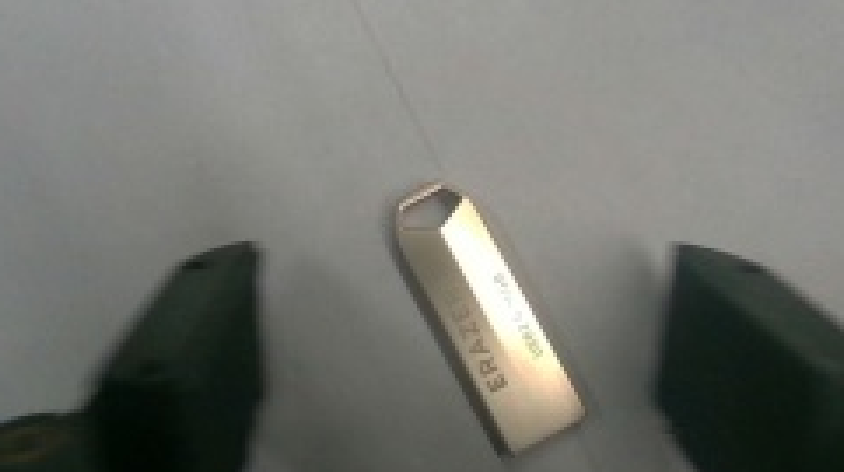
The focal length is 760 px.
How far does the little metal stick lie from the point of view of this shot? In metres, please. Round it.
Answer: I'd estimate 0.11 m.
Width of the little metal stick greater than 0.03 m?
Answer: no
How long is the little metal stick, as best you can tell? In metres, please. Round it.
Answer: 0.04 m, roughly.
